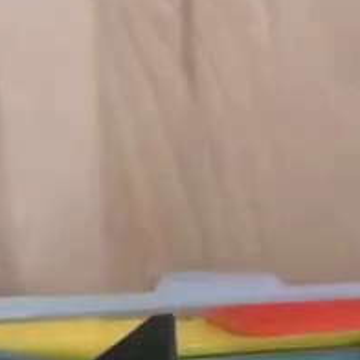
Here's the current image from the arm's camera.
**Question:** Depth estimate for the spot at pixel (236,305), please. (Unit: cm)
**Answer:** 11.9 cm

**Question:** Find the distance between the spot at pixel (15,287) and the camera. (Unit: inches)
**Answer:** 5.8 in

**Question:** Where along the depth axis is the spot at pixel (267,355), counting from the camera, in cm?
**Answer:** 12.7 cm

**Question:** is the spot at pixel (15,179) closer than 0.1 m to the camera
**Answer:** no

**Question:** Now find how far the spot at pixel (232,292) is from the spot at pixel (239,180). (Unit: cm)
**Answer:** 4.4 cm

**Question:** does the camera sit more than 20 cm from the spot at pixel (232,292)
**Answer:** no

